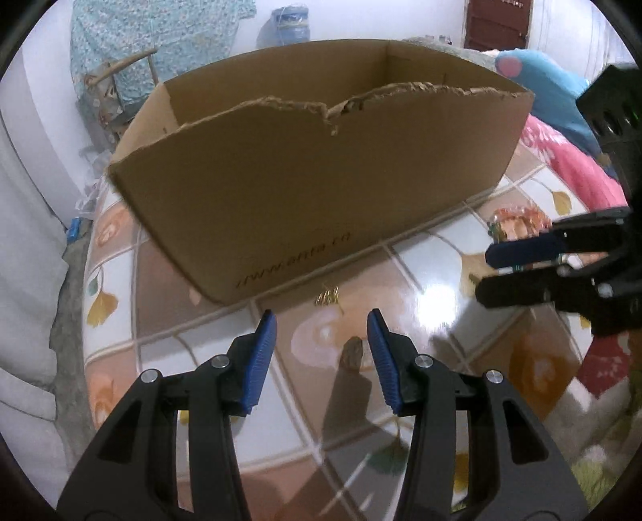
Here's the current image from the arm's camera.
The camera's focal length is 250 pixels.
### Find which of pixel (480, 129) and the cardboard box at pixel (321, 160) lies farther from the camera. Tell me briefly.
I think pixel (480, 129).

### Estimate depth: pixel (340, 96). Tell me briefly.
About 11.2 inches.

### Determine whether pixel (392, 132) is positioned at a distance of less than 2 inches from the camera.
No.

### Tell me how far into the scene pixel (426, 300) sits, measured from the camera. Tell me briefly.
Close to 5.7 inches.

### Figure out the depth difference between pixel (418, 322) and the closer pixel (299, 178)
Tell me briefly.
1.6 inches farther.

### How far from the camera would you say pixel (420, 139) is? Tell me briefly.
The depth is 4.3 inches.

